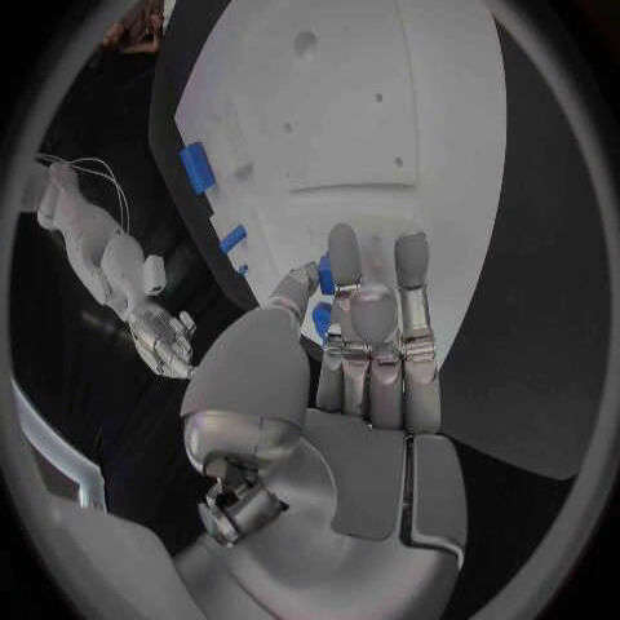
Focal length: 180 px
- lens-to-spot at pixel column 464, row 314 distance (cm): 11
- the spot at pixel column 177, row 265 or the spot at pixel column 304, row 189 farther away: spot at pixel column 177, row 265
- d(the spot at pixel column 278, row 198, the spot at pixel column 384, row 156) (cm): 11
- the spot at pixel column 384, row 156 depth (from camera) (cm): 8
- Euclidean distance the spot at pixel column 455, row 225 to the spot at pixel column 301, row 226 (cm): 13
